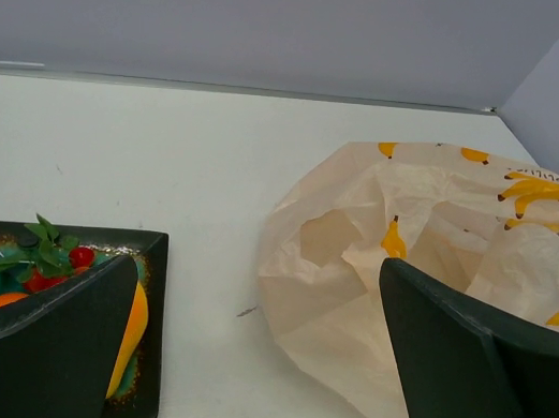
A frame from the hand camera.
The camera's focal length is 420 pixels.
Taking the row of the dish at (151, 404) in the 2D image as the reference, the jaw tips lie above it.
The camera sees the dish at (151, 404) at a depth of 14.9 inches.
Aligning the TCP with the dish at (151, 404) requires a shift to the left.
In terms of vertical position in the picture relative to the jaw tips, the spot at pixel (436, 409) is further down.
